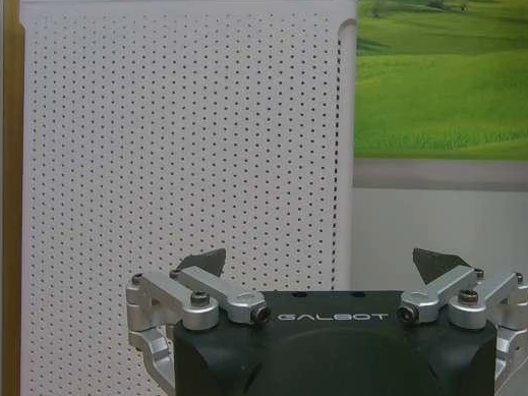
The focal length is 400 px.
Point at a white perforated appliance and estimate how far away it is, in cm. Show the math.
Location: (188, 98)
Edges: (24, 188), (350, 187)
Size in the image = √((350 - 24)² + (188 - 187)²) = 326 px
True size ≈ 53.0 cm
Depth = focal length · true size / size in the image = 400 · 53.0 / 326 = 65.0 cm
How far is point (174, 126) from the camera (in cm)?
62.2
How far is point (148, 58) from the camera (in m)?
0.624
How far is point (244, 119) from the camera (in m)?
0.612
